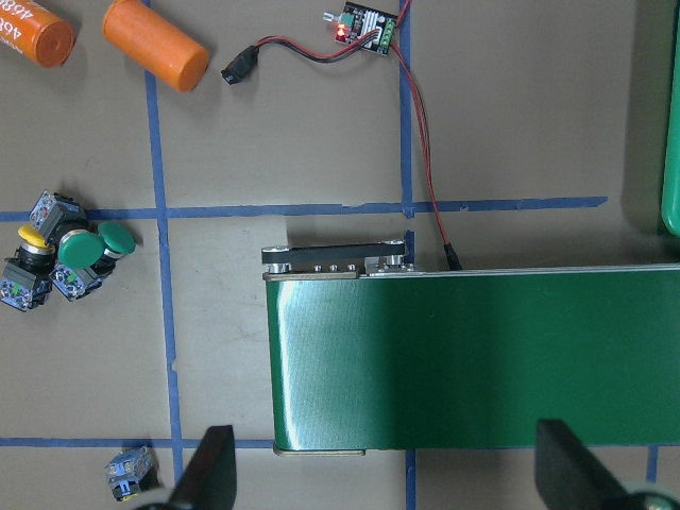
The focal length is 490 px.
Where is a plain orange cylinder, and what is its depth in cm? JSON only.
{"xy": [147, 37], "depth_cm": 42.1}
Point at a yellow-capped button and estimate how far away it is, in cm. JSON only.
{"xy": [29, 234], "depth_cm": 45.6}
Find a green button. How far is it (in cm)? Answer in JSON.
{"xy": [119, 239], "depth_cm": 46.5}
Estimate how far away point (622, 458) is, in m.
0.49
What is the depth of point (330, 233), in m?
0.48
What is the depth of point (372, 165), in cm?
46.7
